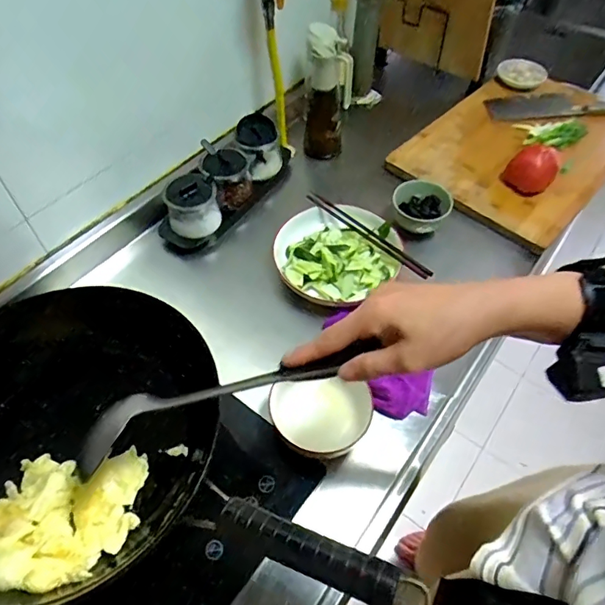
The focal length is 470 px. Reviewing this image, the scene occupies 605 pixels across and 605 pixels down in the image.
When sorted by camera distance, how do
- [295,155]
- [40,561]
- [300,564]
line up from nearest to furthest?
[300,564] < [40,561] < [295,155]

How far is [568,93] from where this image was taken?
98.3 centimetres

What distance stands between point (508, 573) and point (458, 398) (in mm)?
247

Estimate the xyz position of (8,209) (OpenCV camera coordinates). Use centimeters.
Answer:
(-58.5, -18.5, 93.9)

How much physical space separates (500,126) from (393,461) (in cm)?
67.6

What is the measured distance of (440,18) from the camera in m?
0.888

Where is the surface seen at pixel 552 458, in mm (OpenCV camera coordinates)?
(688, 430, 1298)

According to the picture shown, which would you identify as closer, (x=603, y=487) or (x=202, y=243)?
(x=603, y=487)

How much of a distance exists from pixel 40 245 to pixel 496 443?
4.129 feet

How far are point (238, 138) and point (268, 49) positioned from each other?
15.7cm

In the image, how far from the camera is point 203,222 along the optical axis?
762 millimetres

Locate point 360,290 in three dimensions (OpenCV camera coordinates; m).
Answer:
(0.086, -0.018, 0.708)

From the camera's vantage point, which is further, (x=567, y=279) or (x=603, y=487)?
(x=603, y=487)

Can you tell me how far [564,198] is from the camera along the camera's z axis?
0.824m

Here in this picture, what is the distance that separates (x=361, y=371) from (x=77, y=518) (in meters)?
0.315

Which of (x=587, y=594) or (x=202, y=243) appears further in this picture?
(x=202, y=243)

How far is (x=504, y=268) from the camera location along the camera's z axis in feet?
2.625

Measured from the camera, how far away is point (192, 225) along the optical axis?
29.41 inches

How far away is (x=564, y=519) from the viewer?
1.325 ft

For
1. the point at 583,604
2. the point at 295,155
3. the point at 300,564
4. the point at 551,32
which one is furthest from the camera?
the point at 551,32

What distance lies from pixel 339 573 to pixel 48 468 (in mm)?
321

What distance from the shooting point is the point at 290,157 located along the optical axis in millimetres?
917

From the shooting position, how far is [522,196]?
2.673 feet
